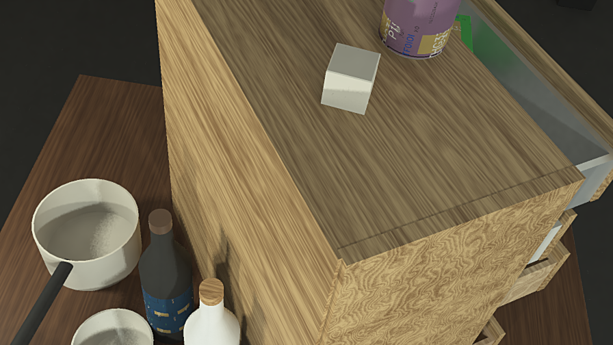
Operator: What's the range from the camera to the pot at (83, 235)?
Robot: The image puts the pot at (83, 235) at a depth of 117.8 cm.
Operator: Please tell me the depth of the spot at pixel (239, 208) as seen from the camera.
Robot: The distance from the camera to the spot at pixel (239, 208) is 77.1 cm.
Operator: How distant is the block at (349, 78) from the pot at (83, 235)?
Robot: The pot at (83, 235) and the block at (349, 78) are 75.2 cm apart.
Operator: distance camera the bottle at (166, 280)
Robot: The distance between the camera and the bottle at (166, 280) comes out to 92.4 cm.
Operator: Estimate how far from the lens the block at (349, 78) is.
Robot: Seen from the camera, the block at (349, 78) lies at a depth of 60.0 cm.
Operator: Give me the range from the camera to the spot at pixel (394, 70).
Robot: From the lens, the spot at pixel (394, 70) is about 67.7 cm away.
